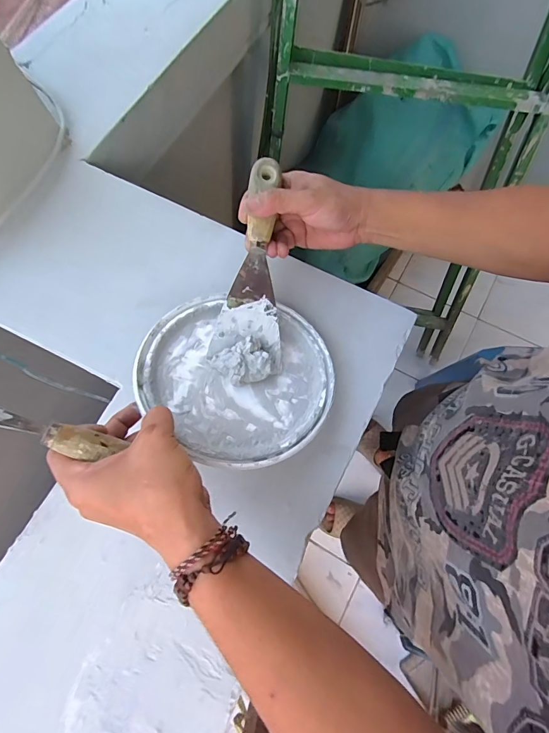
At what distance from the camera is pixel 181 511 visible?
0.825 feet

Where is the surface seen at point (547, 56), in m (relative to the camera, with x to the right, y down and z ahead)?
(0.469, -0.532, 0.644)

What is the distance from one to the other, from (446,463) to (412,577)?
0.406 feet

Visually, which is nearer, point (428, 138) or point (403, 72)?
point (403, 72)

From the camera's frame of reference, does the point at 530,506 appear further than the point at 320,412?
No

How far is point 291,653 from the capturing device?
0.766ft

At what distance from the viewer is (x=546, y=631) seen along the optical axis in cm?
18.9

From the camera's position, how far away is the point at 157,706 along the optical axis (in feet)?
1.058

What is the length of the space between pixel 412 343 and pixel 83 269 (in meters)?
1.115

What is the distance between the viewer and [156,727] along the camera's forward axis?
1.042 ft

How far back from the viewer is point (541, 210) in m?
0.331

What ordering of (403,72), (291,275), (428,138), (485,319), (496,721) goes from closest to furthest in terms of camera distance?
1. (496,721)
2. (291,275)
3. (403,72)
4. (428,138)
5. (485,319)

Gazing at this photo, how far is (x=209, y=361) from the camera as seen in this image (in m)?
0.371

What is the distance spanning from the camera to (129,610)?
0.342m

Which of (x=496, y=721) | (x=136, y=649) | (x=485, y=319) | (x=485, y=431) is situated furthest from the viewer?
(x=485, y=319)

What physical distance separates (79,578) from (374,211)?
0.418m

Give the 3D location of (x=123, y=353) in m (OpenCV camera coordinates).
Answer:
(-0.155, -0.014, 0.415)

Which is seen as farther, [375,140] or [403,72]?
[375,140]

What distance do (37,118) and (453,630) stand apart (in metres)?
0.665

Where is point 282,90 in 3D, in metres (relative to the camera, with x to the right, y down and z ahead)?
(0.015, -0.503, 0.702)

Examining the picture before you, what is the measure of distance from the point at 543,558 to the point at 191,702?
282 mm

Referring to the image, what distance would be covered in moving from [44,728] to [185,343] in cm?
31.6

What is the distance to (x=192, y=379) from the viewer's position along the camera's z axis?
0.363 metres
